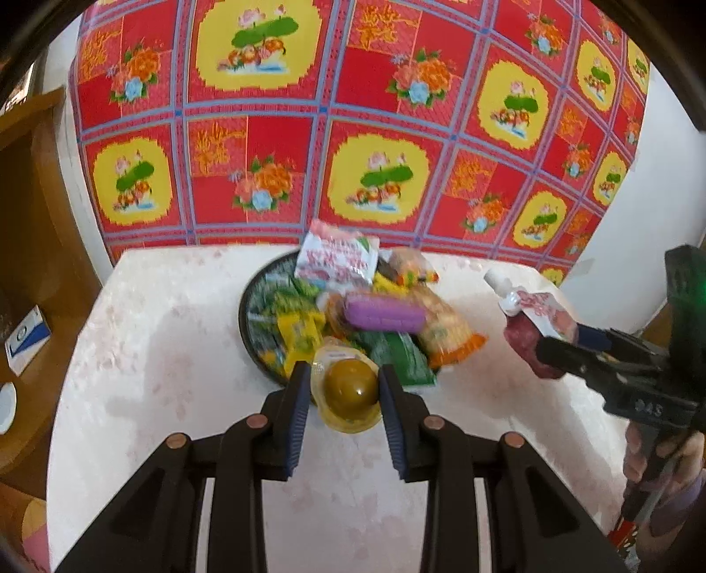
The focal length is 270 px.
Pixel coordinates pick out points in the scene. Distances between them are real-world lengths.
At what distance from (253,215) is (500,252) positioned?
37.6 centimetres

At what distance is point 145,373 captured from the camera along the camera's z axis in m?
0.164

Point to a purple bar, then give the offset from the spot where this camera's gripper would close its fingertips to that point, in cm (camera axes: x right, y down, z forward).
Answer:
[384,313], offset (2.8, -2.6, 4.5)

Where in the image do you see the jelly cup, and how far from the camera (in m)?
[350, 390], 0.107 m

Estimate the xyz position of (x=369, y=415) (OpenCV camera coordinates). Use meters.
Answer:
(0.012, 0.051, 0.112)

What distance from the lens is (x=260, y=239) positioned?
31.4 centimetres

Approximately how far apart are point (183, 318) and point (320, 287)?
0.124 metres

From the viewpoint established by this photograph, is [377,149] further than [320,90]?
Yes

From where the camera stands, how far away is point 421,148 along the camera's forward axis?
10.09 inches

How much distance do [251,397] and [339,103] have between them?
10.55 inches

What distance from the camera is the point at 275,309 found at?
0.184m

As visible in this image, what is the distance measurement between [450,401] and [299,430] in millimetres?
155

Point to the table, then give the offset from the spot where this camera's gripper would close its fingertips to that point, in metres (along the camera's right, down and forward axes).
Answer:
[141, 362], offset (-0.160, 0.015, 0.038)

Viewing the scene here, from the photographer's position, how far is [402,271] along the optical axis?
0.781 ft

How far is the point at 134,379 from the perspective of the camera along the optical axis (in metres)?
0.157

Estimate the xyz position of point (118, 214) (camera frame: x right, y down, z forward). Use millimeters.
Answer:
(-281, -106, 240)

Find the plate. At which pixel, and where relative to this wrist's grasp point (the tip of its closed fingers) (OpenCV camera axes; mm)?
(245, 309), offset (-76, -27, 74)

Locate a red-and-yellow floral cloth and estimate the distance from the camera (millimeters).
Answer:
(353, 132), 238 millimeters

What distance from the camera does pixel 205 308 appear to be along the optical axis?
0.717 feet

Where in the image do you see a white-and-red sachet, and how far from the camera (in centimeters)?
(338, 258), 23.6 centimeters

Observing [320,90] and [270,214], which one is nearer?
[320,90]

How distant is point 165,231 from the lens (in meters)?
0.276
